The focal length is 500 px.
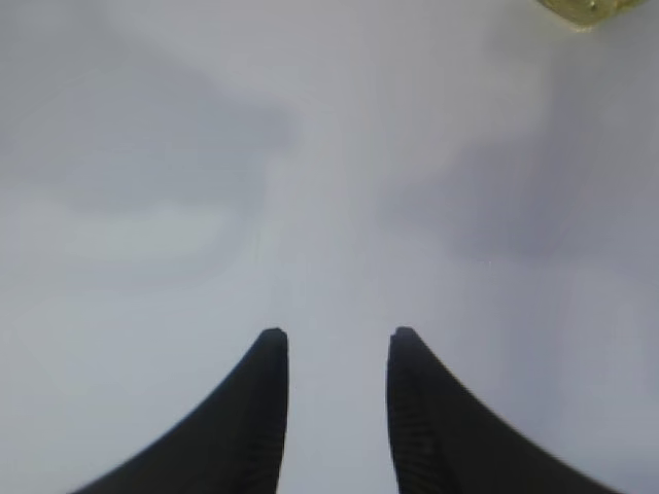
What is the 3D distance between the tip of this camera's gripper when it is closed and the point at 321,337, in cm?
15.3

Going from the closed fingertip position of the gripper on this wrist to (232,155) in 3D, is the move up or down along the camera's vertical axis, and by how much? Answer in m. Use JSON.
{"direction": "up", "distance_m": 0.070}

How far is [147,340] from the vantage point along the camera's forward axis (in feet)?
0.843

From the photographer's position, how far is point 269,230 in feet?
0.861

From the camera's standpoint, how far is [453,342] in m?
0.283

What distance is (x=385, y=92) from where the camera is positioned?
10.49 inches

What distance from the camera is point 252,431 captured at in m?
0.077

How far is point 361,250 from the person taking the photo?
0.271m

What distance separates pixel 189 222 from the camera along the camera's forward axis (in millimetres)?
256

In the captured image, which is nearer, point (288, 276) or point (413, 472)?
point (413, 472)

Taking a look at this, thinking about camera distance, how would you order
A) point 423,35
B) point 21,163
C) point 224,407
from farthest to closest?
point 423,35 → point 21,163 → point 224,407

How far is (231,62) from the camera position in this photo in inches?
9.96

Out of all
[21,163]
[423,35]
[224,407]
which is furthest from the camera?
[423,35]

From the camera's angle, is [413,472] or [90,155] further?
[90,155]

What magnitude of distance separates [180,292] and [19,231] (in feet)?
0.263

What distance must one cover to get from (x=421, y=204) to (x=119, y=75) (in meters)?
0.165

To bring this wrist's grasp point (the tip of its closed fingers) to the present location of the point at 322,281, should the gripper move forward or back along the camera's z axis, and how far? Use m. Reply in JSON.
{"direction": "forward", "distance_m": 0.148}

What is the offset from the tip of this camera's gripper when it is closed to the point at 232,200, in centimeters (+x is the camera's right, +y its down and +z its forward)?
(-5.2, -4.7, 13.8)

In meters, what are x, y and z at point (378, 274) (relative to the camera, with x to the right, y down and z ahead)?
(0.026, 0.024, 0.273)

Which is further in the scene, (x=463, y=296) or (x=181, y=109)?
(x=463, y=296)

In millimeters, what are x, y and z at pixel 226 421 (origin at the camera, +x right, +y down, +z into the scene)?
(-16, 30, 79)

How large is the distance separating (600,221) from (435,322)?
0.112 m

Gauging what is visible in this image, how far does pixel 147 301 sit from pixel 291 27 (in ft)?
0.511

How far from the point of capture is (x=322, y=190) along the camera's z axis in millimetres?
265

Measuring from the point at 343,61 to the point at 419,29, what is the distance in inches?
1.74

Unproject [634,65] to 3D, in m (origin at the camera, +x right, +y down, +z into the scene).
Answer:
(0.172, -0.093, 0.287)

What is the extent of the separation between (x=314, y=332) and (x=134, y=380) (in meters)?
0.094
